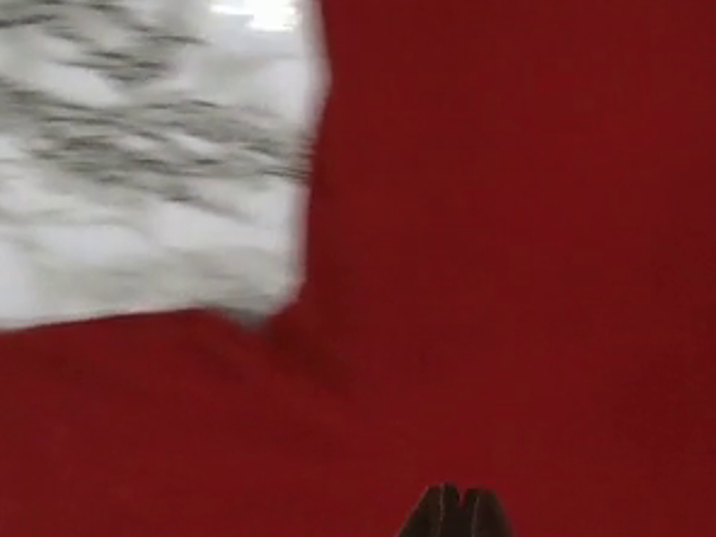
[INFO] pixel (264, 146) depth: 0.206 meters
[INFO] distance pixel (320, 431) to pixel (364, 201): 0.055 meters
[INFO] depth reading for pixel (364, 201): 0.195 meters
